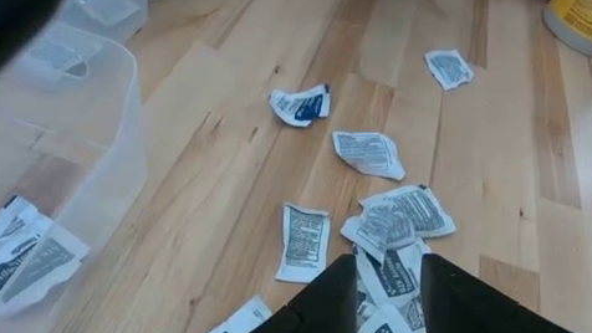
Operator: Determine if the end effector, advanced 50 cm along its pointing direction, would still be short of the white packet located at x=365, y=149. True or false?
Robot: false
